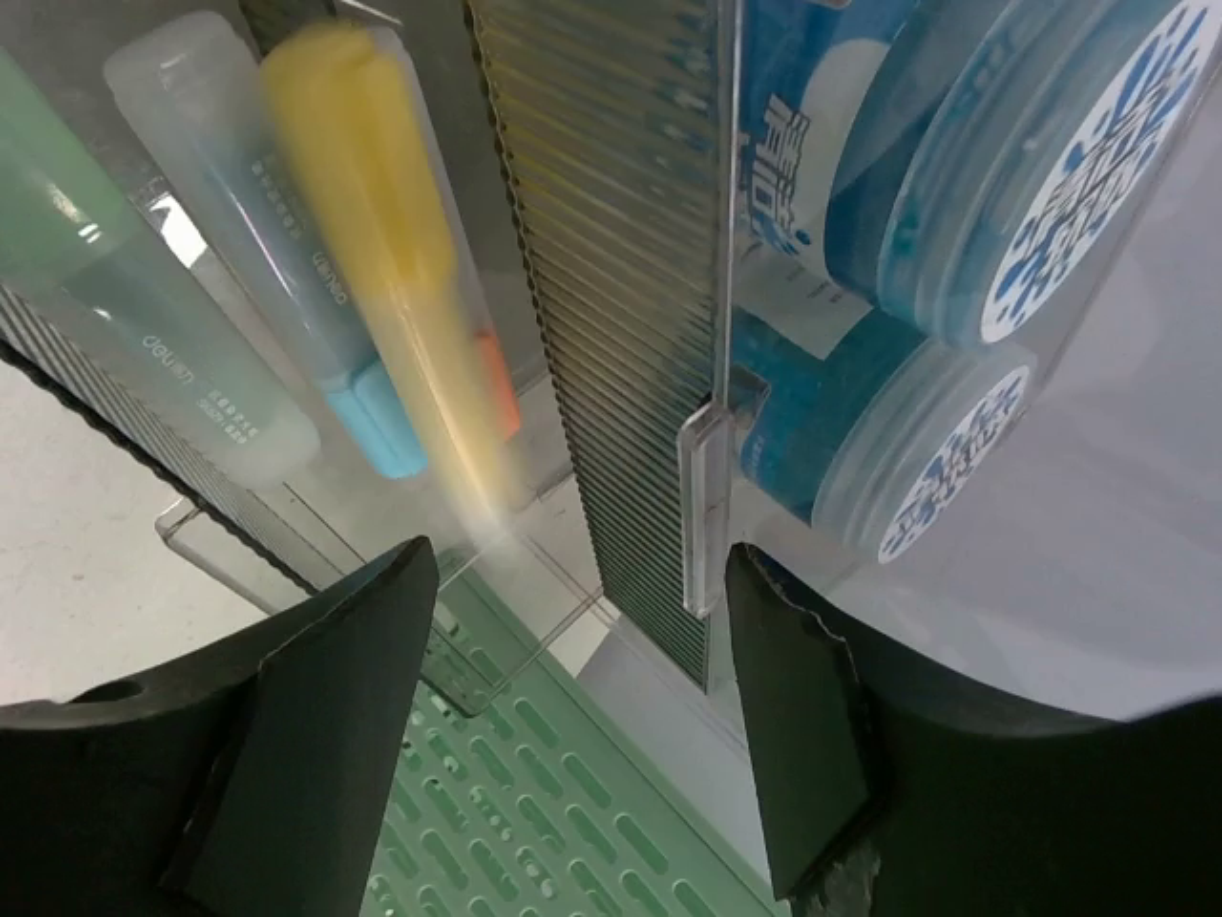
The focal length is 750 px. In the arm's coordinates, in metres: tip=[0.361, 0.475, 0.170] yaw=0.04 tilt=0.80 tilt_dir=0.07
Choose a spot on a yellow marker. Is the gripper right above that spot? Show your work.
Yellow marker: pixel (350, 125)
Where the gripper would land: (386, 387)
Gap right in the picture ≈ 0.002 m
Gap up in the picture ≈ 0.067 m
Picture right, in the arm's axes = (cos(yaw), sin(yaw)) = (cos(0.04), sin(0.04)) = (0.999, 0.040)
Picture up, in the arm's axes = (-sin(yaw), cos(yaw)) = (-0.040, 0.999)
Move = gap right * picture right + gap up * picture up = 0.002 * (0.999, 0.040) + 0.067 * (-0.040, 0.999) = (-0.001, 0.067) m
Goal = tip + move = (0.361, 0.475) + (-0.001, 0.067) = (0.360, 0.542) m
Length of the move = sqrt((-0.001)^2 + 0.067^2) = 0.067 m
Lined up (within 0.02 m)? 0.067 >= 0.02, so no
